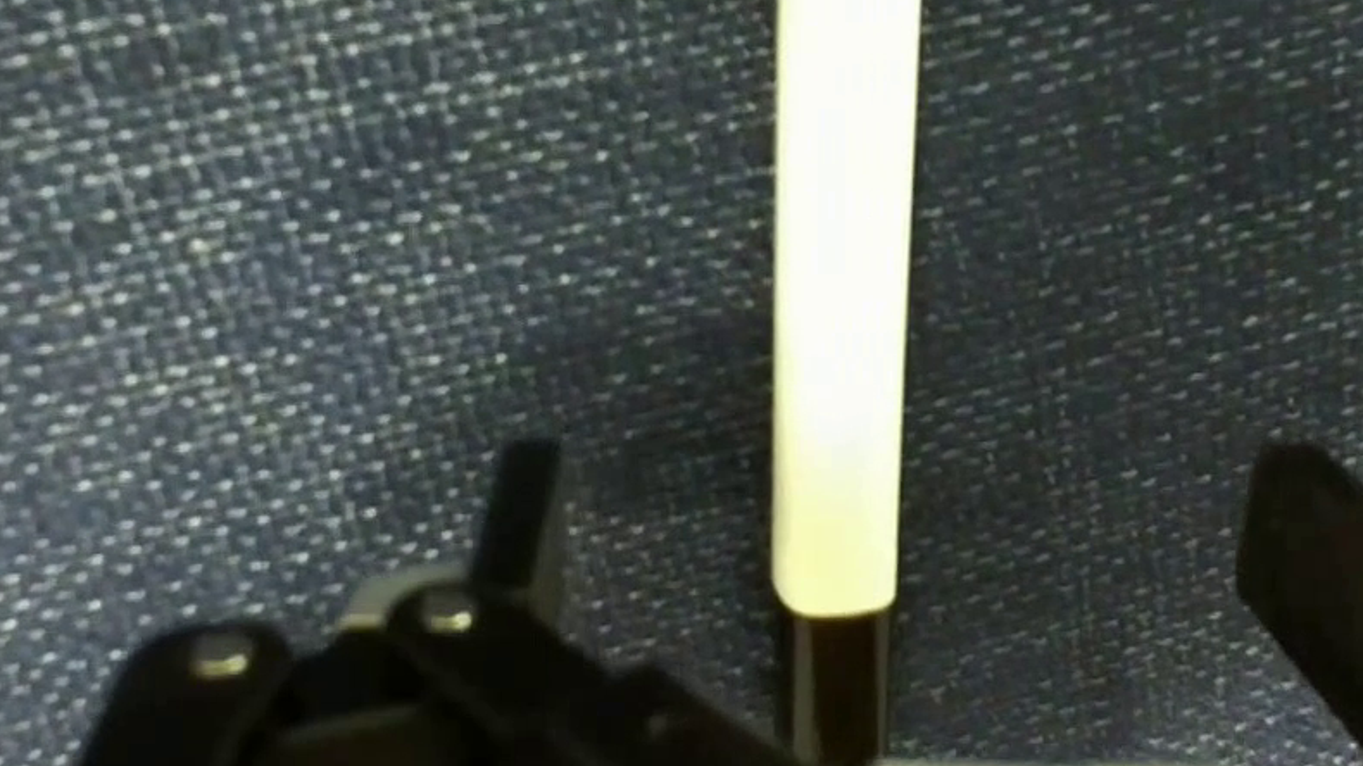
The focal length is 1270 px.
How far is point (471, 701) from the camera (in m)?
0.103
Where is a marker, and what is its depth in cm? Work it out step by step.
Position in the image: (846, 240)
Opposite edges: (773, 305), (908, 309)
Apparent span = √((908 − 773)² + (309 − 305)²) = 135 px
Actual span ≈ 1.9 cm
Depth = focal length × actual span / apparent span = 1270 × 1.9 / 135 = 17.9 cm
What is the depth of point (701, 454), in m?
0.192
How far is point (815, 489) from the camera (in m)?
0.182
